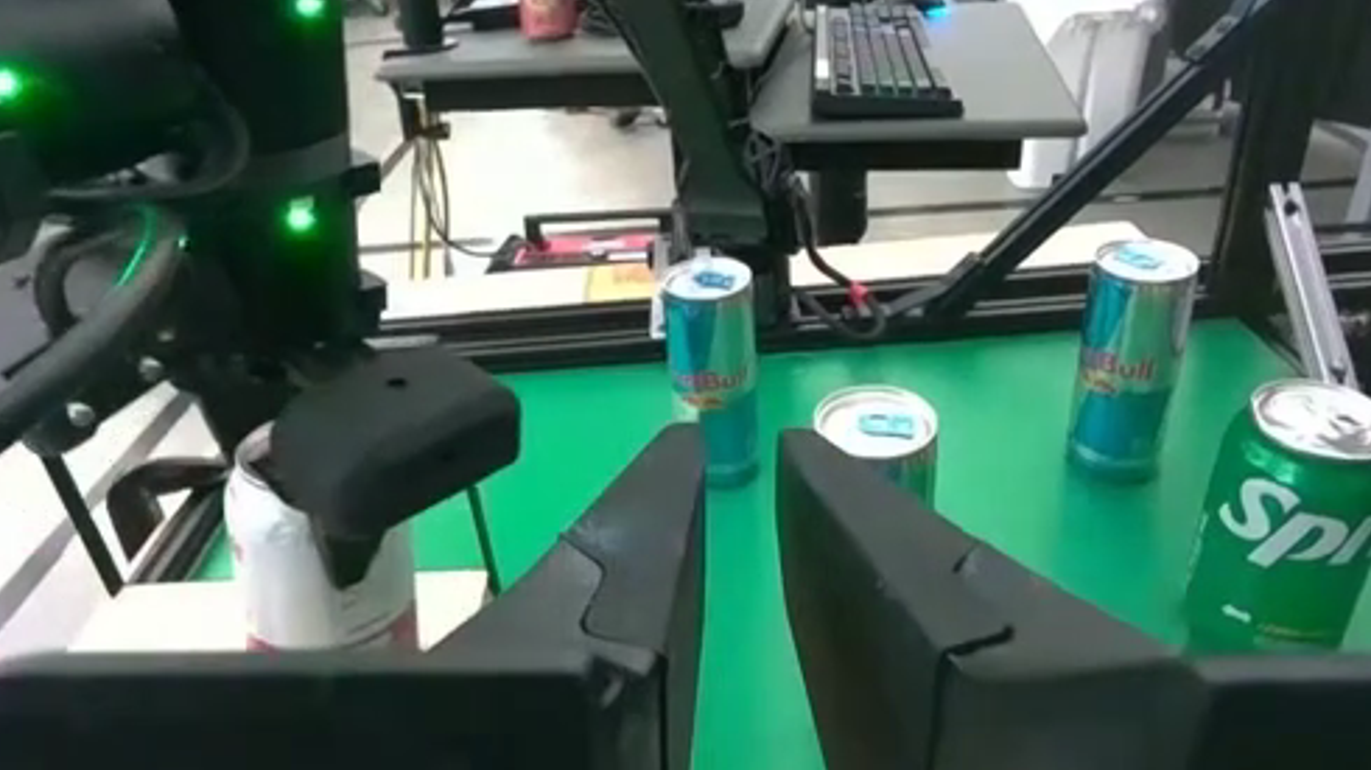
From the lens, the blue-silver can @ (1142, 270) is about 48.1 centimeters away.
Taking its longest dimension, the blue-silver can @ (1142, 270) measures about 13.9 centimeters.
